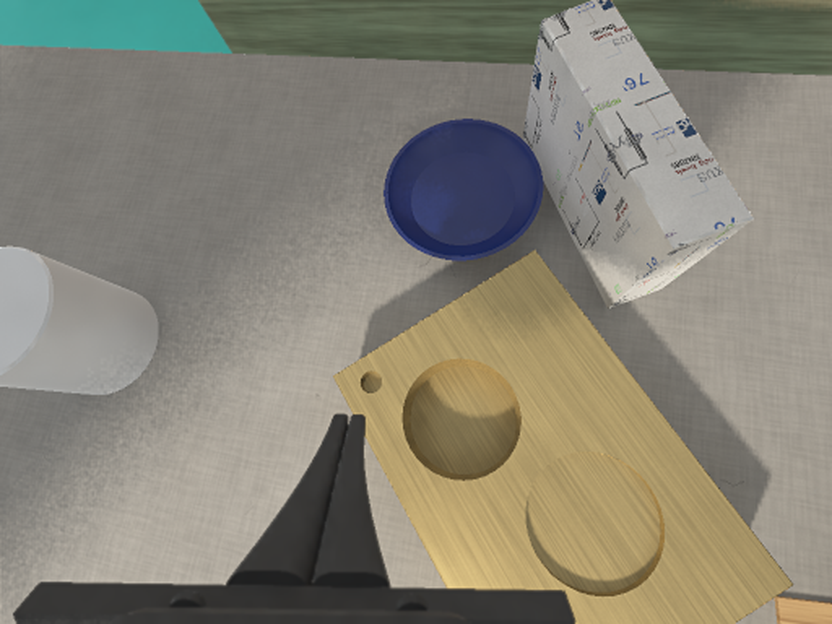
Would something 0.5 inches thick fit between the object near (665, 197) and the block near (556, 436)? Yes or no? yes
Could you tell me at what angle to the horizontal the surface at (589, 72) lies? 0°
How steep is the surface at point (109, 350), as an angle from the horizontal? 90°
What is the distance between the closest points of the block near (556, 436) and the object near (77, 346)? 4.3 inches
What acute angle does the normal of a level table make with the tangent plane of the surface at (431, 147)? 47°
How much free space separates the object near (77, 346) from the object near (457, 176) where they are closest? 5.4 inches
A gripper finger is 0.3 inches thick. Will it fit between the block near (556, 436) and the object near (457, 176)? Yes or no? yes
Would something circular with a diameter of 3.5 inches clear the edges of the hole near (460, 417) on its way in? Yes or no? no
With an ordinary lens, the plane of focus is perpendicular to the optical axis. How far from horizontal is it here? 17°
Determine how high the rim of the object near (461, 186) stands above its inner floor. 0.4 inches
